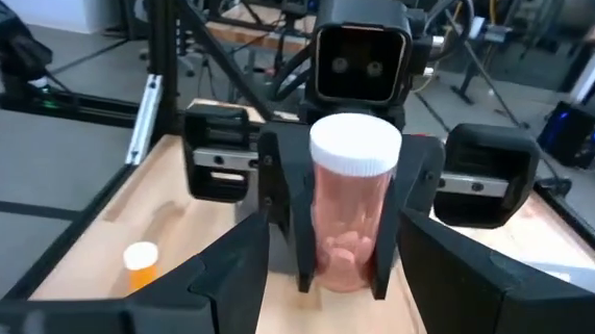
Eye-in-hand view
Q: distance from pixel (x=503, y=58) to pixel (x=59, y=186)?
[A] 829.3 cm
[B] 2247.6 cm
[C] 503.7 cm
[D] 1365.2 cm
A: C
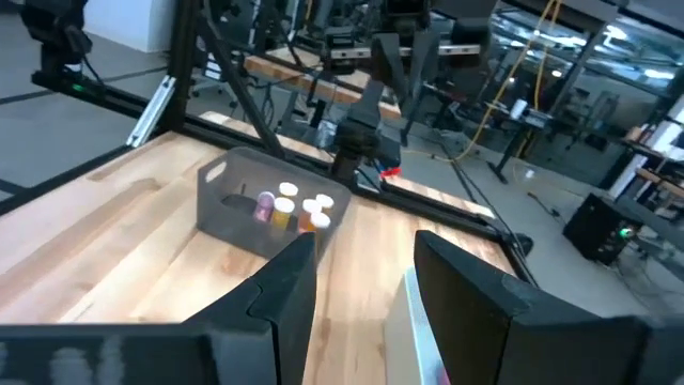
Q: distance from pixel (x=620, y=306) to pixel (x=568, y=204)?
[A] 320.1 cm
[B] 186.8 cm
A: B
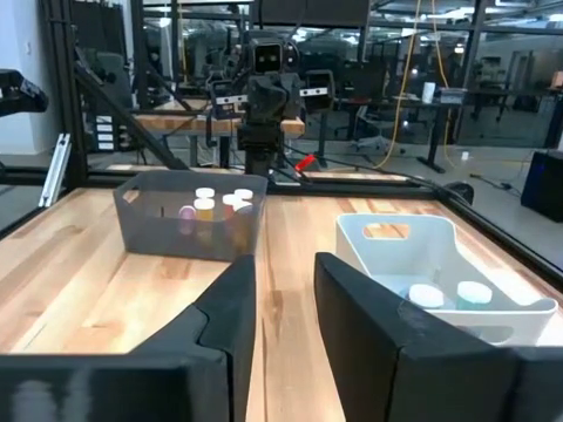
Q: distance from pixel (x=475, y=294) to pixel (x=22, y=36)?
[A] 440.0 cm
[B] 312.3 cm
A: A
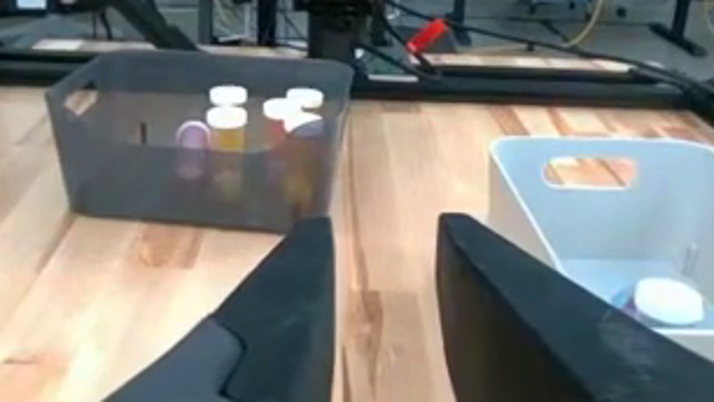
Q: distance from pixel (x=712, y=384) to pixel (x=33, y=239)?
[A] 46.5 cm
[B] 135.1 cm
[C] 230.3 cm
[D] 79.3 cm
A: A
